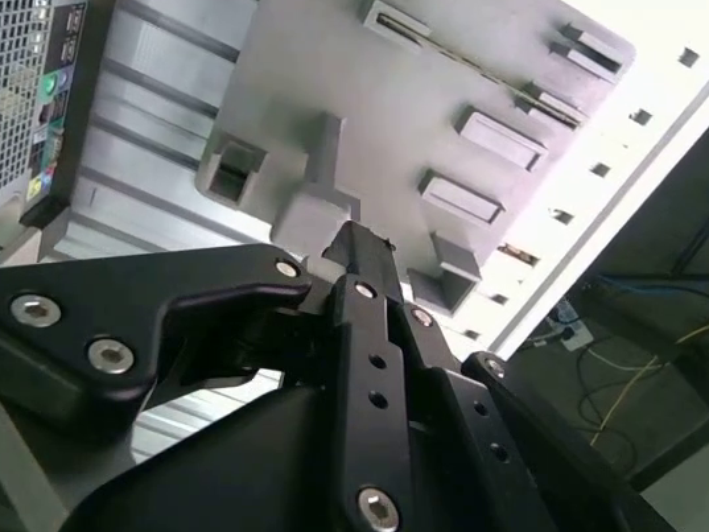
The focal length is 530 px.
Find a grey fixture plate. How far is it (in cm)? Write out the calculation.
Position in the image: (309, 60)
Edge pixels: (245, 46), (559, 156)
Size in pixels = √((559 − 245)² + (156 − 46)²) = 333 px
True size ≈ 21.5 cm
Distance from the camera = focal length × true size / size in pixels = 530 × 21.5 / 333 = 34.2 cm
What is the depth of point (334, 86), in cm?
32.8
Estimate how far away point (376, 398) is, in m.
0.089
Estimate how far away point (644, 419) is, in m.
1.594
